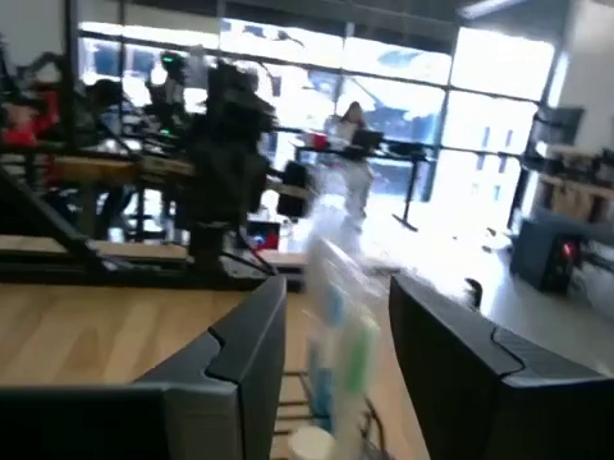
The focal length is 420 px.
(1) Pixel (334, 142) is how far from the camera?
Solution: about 3.81 m
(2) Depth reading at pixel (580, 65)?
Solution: about 4.53 m
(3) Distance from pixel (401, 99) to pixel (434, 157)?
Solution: about 0.75 m
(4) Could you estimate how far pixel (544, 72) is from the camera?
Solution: about 4.60 m
